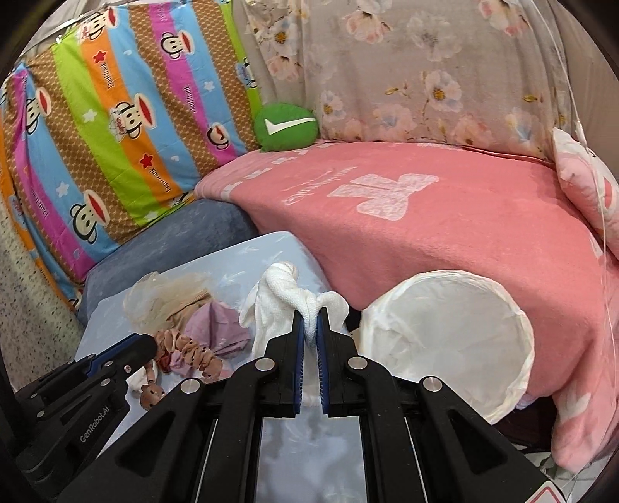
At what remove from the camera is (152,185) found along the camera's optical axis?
2.837 ft

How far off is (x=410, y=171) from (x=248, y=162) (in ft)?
2.67

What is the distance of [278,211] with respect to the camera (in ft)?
2.08

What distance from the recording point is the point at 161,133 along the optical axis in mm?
797

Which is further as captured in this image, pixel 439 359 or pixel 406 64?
pixel 406 64

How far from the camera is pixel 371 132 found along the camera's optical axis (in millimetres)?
1017

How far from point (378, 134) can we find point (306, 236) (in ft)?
2.44

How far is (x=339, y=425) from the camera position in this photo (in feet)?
0.70

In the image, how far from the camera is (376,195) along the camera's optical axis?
1.758 feet

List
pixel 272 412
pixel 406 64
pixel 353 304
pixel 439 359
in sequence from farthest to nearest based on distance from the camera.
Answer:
1. pixel 406 64
2. pixel 353 304
3. pixel 439 359
4. pixel 272 412

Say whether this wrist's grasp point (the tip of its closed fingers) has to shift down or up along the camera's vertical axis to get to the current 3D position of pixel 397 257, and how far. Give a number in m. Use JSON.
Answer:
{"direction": "up", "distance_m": 0.041}

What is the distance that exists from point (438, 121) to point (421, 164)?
1.033 ft

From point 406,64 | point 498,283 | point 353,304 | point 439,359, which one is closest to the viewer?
point 498,283

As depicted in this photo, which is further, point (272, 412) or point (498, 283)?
point (498, 283)

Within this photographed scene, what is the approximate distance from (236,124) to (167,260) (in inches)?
32.63

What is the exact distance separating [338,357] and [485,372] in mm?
402

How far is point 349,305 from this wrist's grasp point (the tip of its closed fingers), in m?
0.48

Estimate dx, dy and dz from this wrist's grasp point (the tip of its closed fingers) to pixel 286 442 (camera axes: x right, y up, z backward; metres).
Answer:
(-0.029, -0.165, -0.080)

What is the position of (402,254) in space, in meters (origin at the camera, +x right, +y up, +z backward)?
(0.165, 0.010, -0.410)

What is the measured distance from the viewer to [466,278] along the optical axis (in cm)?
31.9

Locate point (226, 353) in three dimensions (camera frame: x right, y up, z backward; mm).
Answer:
(-117, -129, -300)

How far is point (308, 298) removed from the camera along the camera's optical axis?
125 mm

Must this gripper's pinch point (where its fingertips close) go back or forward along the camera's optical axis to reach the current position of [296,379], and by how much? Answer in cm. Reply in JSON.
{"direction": "back", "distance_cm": 5.3}

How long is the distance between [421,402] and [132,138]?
45.63 inches

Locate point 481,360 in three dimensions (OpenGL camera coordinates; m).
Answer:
(0.307, -0.180, -0.324)

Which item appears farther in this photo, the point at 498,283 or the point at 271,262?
the point at 271,262

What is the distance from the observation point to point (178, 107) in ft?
2.59
